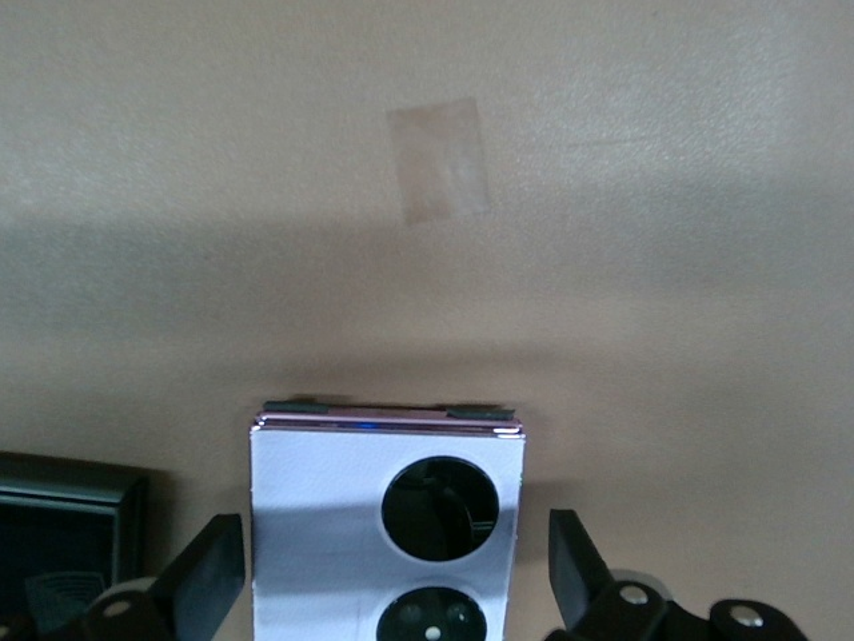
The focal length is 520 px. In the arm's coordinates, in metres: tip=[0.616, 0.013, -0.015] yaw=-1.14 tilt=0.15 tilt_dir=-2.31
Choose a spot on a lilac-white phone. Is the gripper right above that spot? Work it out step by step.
Lilac-white phone: at (388, 534)
Spot straight below the gripper: (398, 522)
Gap right in the image ≈ -0.002 m
Gap up in the image ≈ 0.011 m (measured parallel to the ground, though from here the point appears below the landing spot)
Image right, in the arm's axes = (cos(yaw), sin(yaw)) = (cos(-1.14), sin(-1.14)) = (0.418, -0.909)
Image up, in the arm's axes = (-sin(yaw), cos(yaw)) = (0.909, 0.418)
Move = gap right × image right + gap up × image up = -0.002 × (0.418, -0.909) + 0.011 × (0.909, 0.418) = (0.009, 0.006) m
Goal = tip + move = (0.616, 0.013) + (0.009, 0.006) = (0.625, 0.019) m
Distance to move = √(0.009² + 0.006²) = 0.011 m
Lined up (within 0.02 m)? 0.011 < 0.02, so yes
